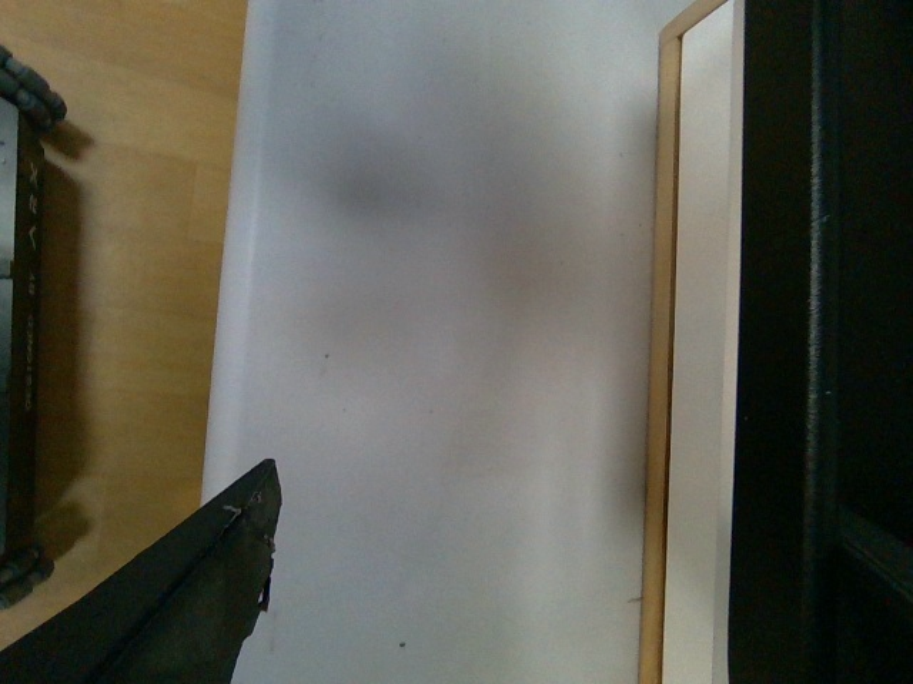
### Tell me the sideways offset of the black bar seen at [813, 358] relative to the end effector. I need it in m.
right 0.045 m

### Vertical offset of the black bar seen at [813, 358] w.r.t. gripper axis, end-effector frame. I need it in m.
up 0.027 m

